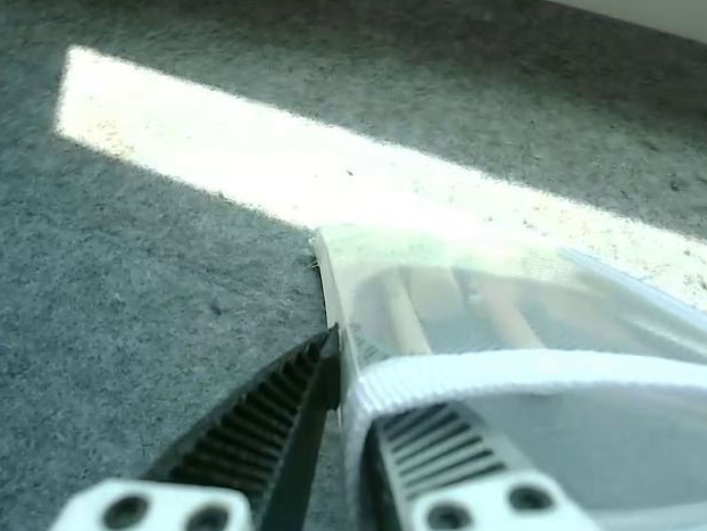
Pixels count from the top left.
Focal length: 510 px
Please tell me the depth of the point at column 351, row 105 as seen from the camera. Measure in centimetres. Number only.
34.3

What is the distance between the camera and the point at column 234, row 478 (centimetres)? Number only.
8.4

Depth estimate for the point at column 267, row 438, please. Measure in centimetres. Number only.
9.4

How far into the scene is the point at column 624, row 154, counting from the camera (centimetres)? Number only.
33.4

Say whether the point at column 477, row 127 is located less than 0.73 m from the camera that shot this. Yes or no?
yes

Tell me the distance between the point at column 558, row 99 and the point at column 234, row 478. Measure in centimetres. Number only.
34.6

